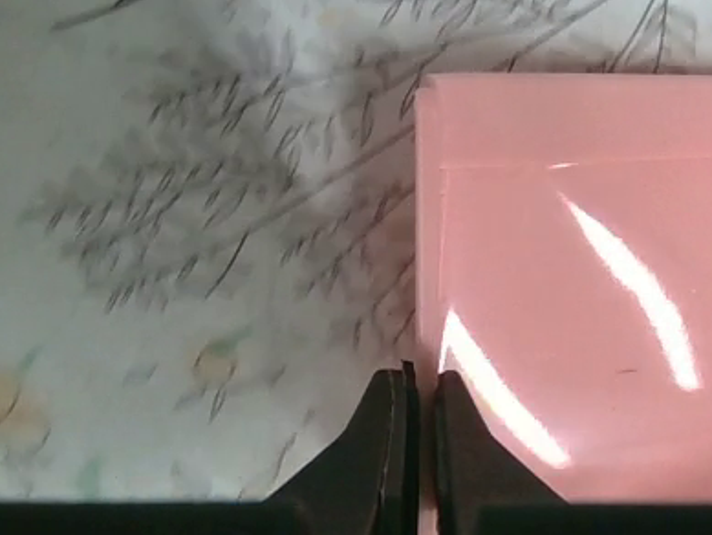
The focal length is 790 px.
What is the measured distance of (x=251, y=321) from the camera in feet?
0.528

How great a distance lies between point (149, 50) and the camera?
0.141 m

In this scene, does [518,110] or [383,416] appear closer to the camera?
[383,416]

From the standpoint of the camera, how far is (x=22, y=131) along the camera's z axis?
142 mm

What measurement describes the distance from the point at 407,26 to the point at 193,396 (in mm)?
85

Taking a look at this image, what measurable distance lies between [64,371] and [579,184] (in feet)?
0.358

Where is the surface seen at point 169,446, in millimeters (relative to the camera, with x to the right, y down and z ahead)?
(-38, 37, 167)

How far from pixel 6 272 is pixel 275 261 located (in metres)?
0.048

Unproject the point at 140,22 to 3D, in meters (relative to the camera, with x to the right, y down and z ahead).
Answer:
(-0.037, -0.042, 0.139)

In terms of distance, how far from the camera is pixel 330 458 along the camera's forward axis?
9.8cm

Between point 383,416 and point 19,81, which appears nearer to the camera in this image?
point 383,416

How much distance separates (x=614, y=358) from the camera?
0.576 feet

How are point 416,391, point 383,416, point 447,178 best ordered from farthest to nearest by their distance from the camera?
point 447,178 > point 416,391 > point 383,416

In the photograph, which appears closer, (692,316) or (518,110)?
(518,110)

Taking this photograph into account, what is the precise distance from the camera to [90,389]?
0.160 metres

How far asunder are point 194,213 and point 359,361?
4.6 centimetres

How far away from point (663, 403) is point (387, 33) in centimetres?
10.8

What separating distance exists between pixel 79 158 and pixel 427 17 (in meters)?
0.068

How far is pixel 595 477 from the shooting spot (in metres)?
0.187

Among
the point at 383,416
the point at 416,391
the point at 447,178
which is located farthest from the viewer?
the point at 447,178

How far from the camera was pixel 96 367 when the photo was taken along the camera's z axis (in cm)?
15.9

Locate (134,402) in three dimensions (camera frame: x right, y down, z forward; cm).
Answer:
(-4.4, 2.7, 16.2)

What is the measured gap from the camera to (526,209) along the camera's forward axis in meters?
0.160
